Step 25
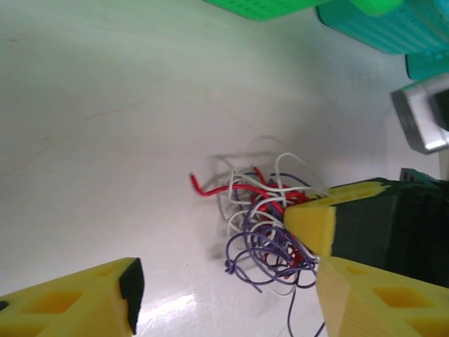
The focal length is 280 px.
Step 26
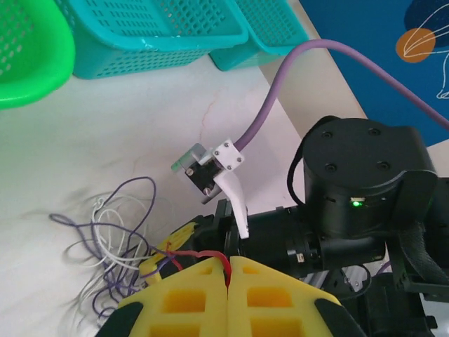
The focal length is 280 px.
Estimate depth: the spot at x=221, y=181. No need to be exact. From the lens, the spot at x=221, y=181 is about 20 cm away.
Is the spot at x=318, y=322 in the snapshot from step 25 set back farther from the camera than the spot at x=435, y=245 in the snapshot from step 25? yep
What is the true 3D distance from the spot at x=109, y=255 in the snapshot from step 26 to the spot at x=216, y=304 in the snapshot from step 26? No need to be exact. Straight-line distance, the spot at x=109, y=255 in the snapshot from step 26 to the spot at x=216, y=304 in the snapshot from step 26: 23 cm.
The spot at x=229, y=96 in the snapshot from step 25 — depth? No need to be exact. The depth of the spot at x=229, y=96 in the snapshot from step 25 is 20 cm.
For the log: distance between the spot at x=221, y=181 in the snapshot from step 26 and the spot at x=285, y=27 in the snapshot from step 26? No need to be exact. The spot at x=221, y=181 in the snapshot from step 26 and the spot at x=285, y=27 in the snapshot from step 26 sit about 54 cm from each other.
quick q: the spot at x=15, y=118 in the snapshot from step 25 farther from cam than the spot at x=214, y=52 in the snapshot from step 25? nope
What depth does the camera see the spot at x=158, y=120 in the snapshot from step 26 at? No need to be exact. The distance from the camera to the spot at x=158, y=120 in the snapshot from step 26 is 36 cm.
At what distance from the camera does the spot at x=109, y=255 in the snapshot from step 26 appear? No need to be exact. By my estimate, the spot at x=109, y=255 in the snapshot from step 26 is 26 cm from the camera.
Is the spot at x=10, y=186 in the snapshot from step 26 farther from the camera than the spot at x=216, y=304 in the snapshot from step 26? yep
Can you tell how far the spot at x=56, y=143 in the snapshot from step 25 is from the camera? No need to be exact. In camera coordinates, the spot at x=56, y=143 in the snapshot from step 25 has a depth of 13 cm.
